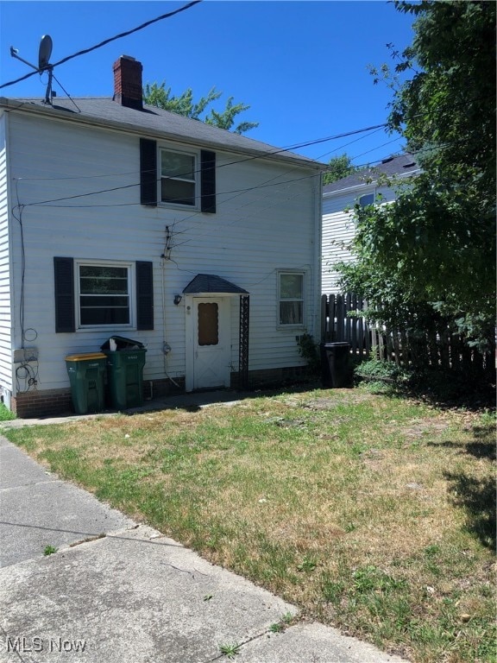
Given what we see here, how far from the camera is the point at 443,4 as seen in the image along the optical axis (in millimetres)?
4699

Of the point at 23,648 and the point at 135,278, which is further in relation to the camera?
the point at 135,278

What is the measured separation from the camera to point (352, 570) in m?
3.46

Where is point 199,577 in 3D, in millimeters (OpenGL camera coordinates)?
(-335, -1686, -3531)

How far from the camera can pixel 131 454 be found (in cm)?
655

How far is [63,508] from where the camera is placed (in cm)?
489

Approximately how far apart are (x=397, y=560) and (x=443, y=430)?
4.20 metres

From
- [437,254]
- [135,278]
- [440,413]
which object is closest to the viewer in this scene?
[437,254]

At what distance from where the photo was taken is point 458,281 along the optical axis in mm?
4254

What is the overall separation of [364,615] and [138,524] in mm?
2187

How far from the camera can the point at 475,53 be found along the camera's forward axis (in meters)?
4.87

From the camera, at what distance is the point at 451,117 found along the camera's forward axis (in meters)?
5.92

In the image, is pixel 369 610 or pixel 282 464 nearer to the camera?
pixel 369 610

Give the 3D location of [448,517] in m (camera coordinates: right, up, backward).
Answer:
(1.64, -1.52, -4.21)

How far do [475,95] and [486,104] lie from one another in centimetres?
15

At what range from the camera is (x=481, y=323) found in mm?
8062

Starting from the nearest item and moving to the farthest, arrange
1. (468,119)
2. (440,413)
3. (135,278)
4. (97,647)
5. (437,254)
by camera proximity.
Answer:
(97,647) → (437,254) → (468,119) → (440,413) → (135,278)

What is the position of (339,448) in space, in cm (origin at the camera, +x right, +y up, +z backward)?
(115, -148, -650)

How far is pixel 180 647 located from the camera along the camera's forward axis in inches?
110

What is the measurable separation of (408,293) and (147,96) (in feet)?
92.0

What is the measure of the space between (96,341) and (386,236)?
290 inches

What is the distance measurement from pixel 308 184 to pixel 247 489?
995 cm

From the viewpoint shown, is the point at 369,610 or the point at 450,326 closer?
the point at 369,610
